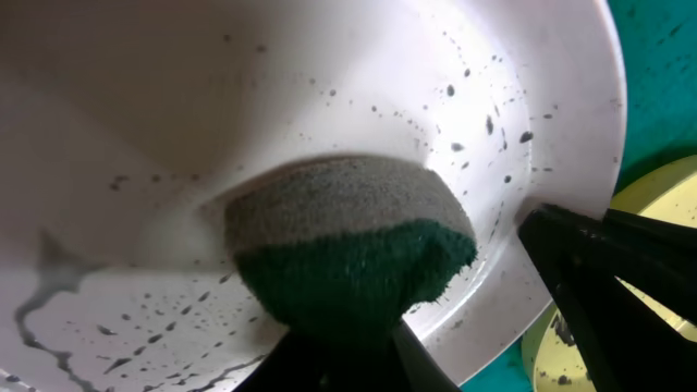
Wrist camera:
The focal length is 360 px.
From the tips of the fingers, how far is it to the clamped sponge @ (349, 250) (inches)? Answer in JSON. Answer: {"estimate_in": 1.3}
